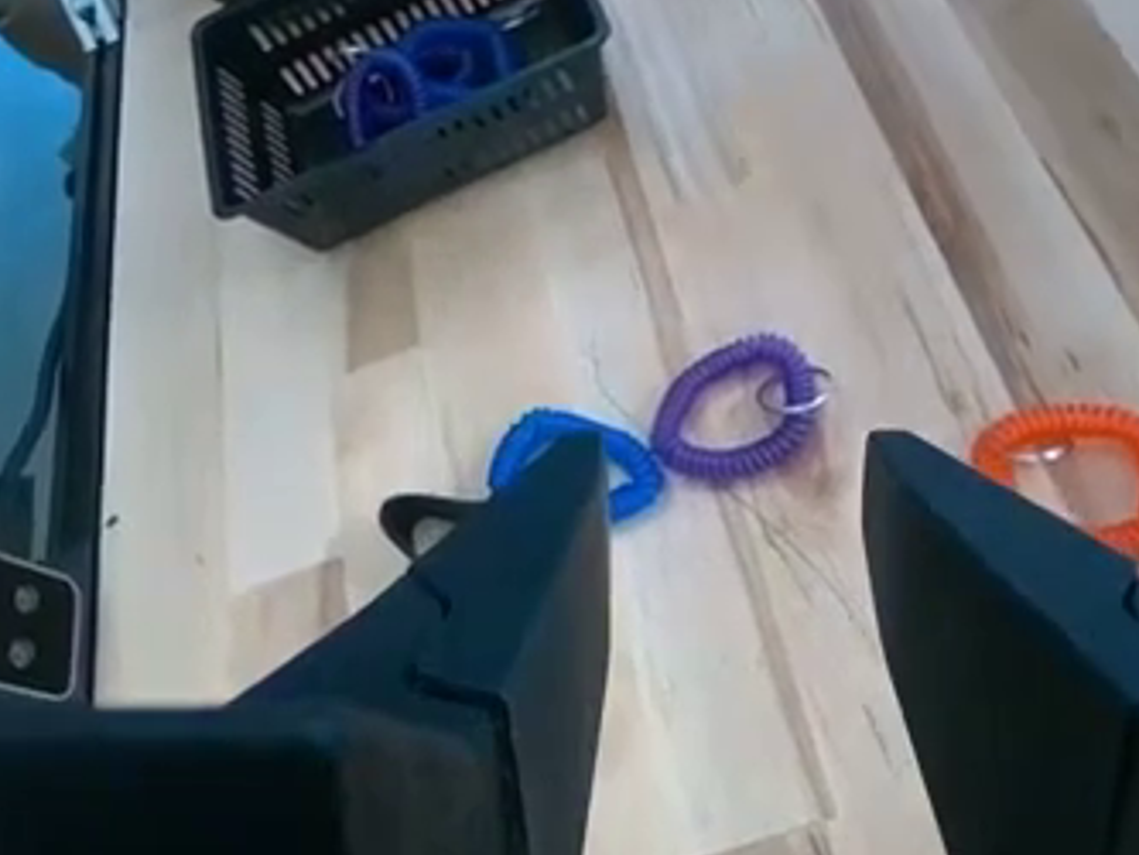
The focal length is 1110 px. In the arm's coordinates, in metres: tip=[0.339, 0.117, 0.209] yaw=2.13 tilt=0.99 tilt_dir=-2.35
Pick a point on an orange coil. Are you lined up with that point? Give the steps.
Orange coil: pixel (1058, 422)
Going straight down, the gripper lands at: (981, 803)
Offset right in the picture ≈ 0.038 m
Offset up in the picture ≈ 0.100 m
Picture right, in the arm's axes = (cos(yaw), sin(yaw)) = (cos(2.13), sin(2.13)) = (-0.531, 0.848)
Picture up, in the arm's axes = (-sin(yaw), cos(yaw)) = (-0.848, -0.531)
Move = offset right × picture right + offset up × picture up = 0.038 × (-0.531, 0.848) + 0.100 × (-0.848, -0.531) = (-0.105, -0.021) m
Target = tip + move = (0.339, 0.117) + (-0.105, -0.021) = (0.234, 0.096) m
Distance to move = √((-0.105)² + (-0.021)²) = 0.107 m
Lined up (within 0.02 m)? 0.107 ≥ 0.02, so no
